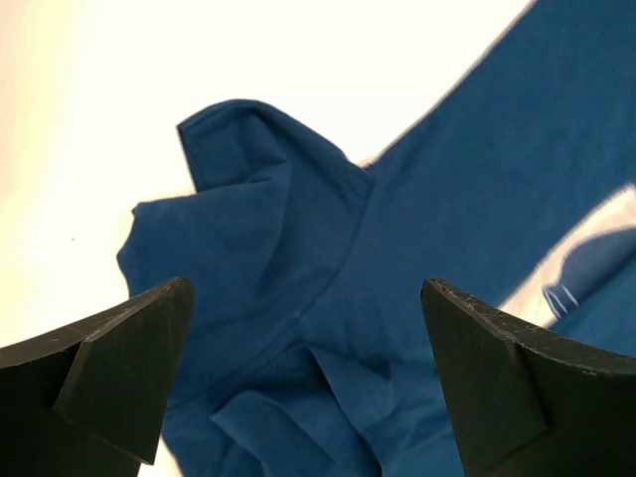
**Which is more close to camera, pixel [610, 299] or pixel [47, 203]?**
pixel [47, 203]

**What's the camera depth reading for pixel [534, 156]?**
0.243 m

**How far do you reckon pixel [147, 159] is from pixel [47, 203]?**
0.063 m

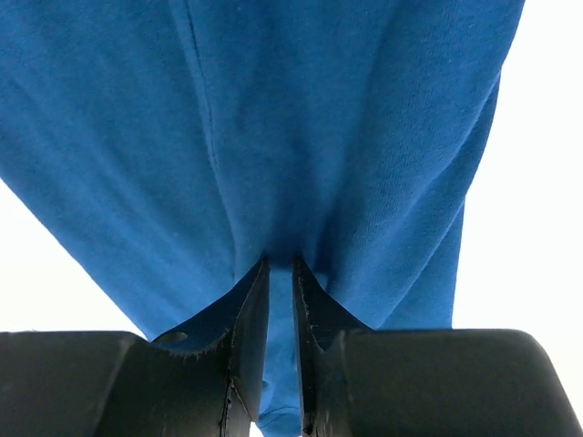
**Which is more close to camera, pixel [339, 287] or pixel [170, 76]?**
pixel [170, 76]

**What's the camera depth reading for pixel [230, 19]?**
0.100 m

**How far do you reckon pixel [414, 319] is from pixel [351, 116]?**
0.107 m

